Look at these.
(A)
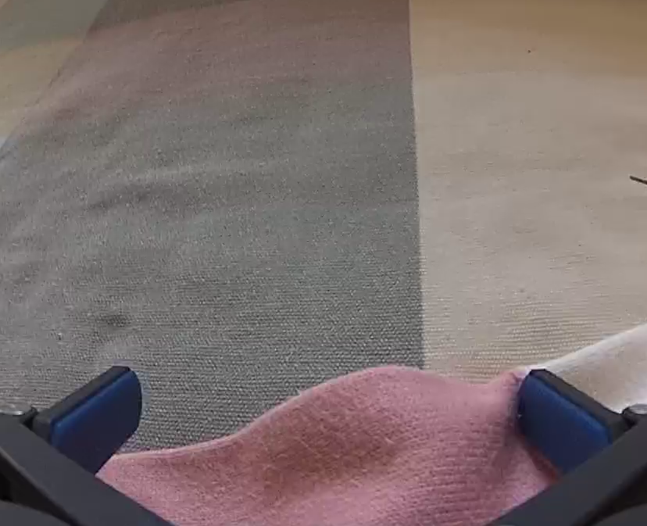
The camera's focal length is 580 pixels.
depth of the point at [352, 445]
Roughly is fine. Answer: It's about 5 inches away.
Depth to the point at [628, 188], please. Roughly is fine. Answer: That's 8 inches.
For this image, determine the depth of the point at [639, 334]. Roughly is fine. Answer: Roughly 6 inches from the viewpoint.
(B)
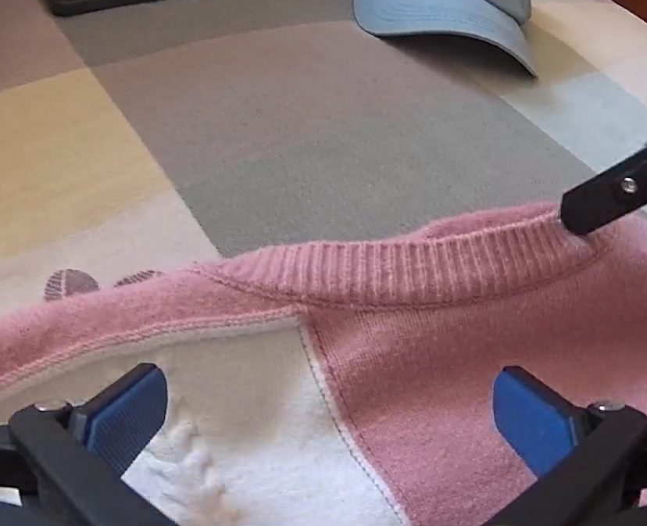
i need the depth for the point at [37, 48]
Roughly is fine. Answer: I'd estimate 13 inches.
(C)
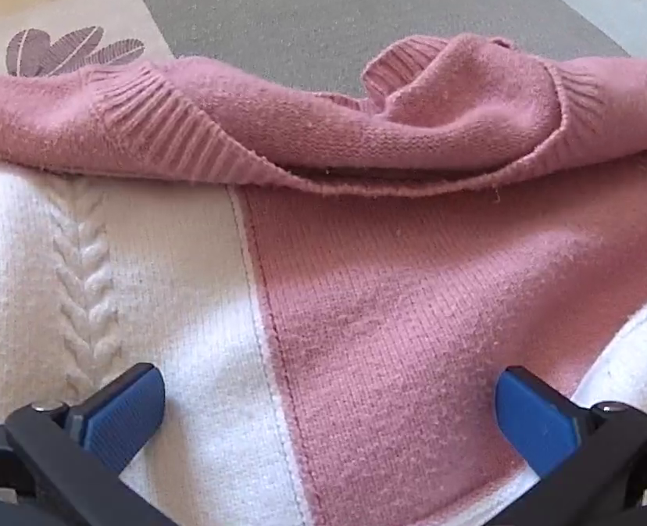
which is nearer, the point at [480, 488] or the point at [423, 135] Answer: Closer: the point at [480, 488]
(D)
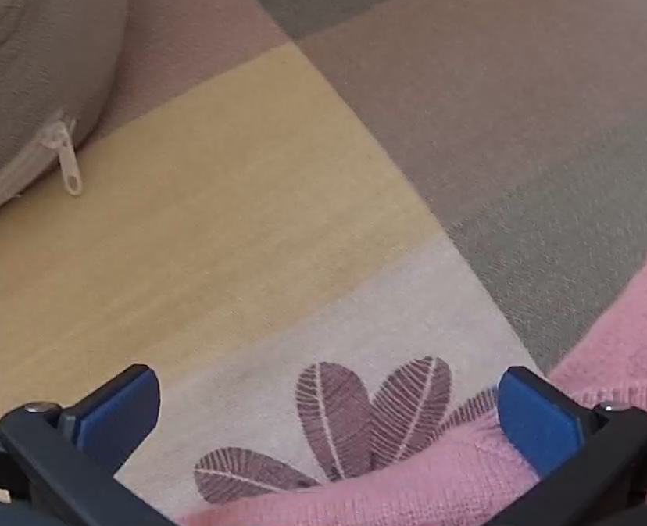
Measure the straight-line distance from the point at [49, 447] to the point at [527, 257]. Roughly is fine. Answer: My estimate is 6 inches.
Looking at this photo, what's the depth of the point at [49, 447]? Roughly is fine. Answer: 3 inches, roughly.
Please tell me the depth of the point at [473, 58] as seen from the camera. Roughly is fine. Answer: I'd estimate 9 inches.
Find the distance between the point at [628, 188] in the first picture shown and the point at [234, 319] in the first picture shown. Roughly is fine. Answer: Best guess: 6 inches.
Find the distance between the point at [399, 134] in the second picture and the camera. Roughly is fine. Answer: Approximately 12 inches.
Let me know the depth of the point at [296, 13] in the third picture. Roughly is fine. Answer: That's 10 inches.
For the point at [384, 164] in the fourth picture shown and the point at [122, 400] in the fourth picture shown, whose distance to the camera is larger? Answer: The point at [384, 164] in the fourth picture shown sits farther back.
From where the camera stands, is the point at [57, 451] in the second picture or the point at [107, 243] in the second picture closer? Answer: The point at [57, 451] in the second picture is closer.
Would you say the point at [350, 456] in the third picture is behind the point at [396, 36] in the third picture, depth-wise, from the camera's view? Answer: no
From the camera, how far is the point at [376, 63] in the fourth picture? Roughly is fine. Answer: The camera is 10 inches from the point at [376, 63] in the fourth picture.
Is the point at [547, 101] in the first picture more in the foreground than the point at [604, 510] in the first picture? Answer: no
